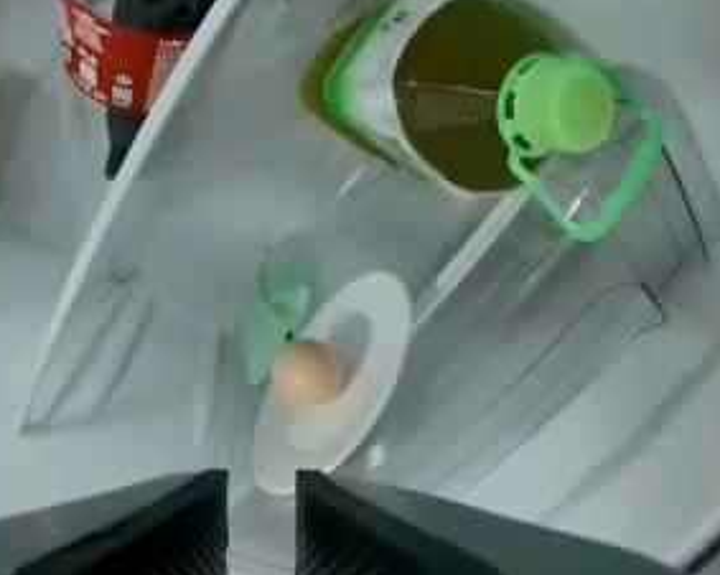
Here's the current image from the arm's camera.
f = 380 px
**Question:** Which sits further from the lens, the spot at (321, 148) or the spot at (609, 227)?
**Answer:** The spot at (321, 148).

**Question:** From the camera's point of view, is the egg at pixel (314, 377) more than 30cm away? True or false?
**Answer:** False.

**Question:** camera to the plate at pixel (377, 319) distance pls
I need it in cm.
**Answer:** 23.0cm.

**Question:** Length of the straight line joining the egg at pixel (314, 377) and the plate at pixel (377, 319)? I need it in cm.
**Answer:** 5.1cm.

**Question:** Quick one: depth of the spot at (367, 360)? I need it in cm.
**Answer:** 21.7cm.

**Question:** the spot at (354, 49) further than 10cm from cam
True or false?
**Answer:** True.

